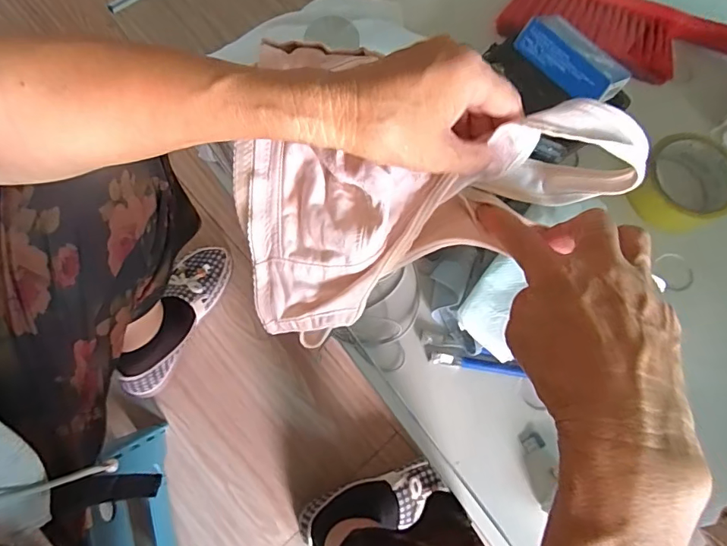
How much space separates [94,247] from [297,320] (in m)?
0.16

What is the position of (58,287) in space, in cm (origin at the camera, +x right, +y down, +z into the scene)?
(-22.1, 1.0, 33.7)

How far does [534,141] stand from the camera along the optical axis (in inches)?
11.78

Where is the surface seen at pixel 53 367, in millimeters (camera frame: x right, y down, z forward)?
(-240, 72, 362)

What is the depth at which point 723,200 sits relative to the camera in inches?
20.41

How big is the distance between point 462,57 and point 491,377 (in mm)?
325

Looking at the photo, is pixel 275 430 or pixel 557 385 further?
pixel 275 430

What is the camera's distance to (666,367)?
0.23 m

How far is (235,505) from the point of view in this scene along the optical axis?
2.265 feet

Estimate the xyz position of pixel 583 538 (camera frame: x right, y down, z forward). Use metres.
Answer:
(0.089, 0.107, 0.204)

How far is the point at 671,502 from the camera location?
201 millimetres

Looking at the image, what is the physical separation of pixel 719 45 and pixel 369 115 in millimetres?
557

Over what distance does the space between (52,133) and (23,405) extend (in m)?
0.22

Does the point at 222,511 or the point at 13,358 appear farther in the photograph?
the point at 222,511

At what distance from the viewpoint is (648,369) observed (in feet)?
0.73

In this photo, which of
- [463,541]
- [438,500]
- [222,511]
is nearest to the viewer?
[463,541]

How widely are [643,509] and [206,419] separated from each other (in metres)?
0.63

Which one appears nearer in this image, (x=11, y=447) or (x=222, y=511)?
(x=11, y=447)

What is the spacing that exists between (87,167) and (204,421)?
518 millimetres

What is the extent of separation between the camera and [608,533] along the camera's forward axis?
0.20 m

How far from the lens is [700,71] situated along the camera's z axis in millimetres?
580

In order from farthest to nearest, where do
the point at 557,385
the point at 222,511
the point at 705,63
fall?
the point at 222,511 > the point at 705,63 > the point at 557,385

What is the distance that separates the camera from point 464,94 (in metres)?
0.26
